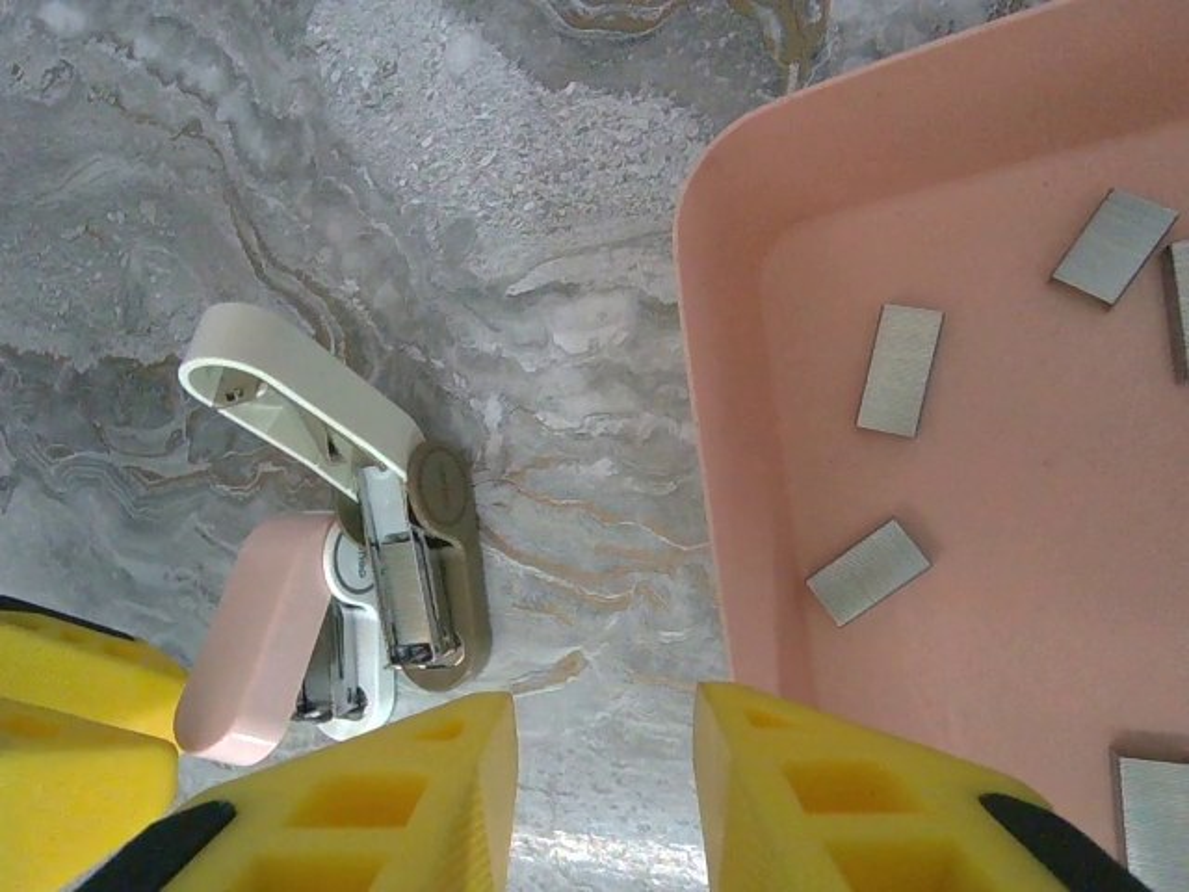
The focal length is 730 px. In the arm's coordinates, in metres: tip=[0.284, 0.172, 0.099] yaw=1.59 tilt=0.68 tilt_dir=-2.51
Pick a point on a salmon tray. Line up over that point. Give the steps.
Salmon tray: at (725, 372)
Going straight down, the gripper lands at: (754, 629)
Offset right in the image: about 0.005 m, ignoring height (the point only appears left of the landing spot because of the viewpoint)
Offset up in the image: about 0.054 m
Image right, in the arm's axes = (cos(yaw), sin(yaw)) = (cos(1.59), sin(1.59)) = (-0.019, 1.000)
Image up, in the arm's axes = (-sin(yaw), cos(yaw)) = (-1.000, -0.019)
Move = offset right * image right + offset up * image up = 0.005 * (-0.019, 1.000) + 0.054 * (-1.000, -0.019) = (-0.054, 0.004) m
Target = tip + move = (0.284, 0.172) + (-0.054, 0.004) = (0.230, 0.176) m
Distance to move = sqrt((-0.054)^2 + 0.004^2) = 0.054 m
Lined up before moving (within 0.02 m)? 0.054 >= 0.02, so no
